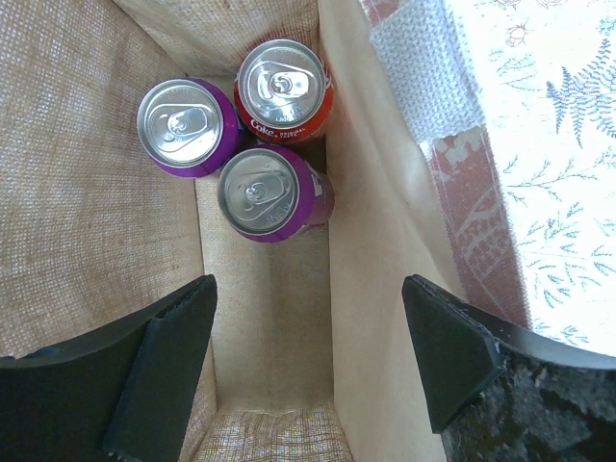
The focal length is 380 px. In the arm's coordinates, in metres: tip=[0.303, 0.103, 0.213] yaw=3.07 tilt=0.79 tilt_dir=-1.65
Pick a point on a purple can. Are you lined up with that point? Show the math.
Purple can: at (189, 127)
Going straight down, the gripper lands at: (311, 238)
Offset right in the picture ≈ -0.076 m
Offset up in the picture ≈ 0.079 m
Picture right, in the arm's axes = (cos(yaw), sin(yaw)) = (cos(3.07), sin(3.07)) = (-0.997, 0.072)
Picture up, in the arm's axes = (-sin(yaw), cos(yaw)) = (-0.072, -0.997)
Move = offset right × picture right + offset up × picture up = -0.076 × (-0.997, 0.072) + 0.079 × (-0.072, -0.997) = (0.070, -0.084) m
New position = tip + move = (0.303, 0.103) + (0.070, -0.084) = (0.373, 0.019) m
Distance to move = √(0.070² + (-0.084)²) = 0.109 m
Lined up (within 0.02 m)? 0.109 ≥ 0.02, so no
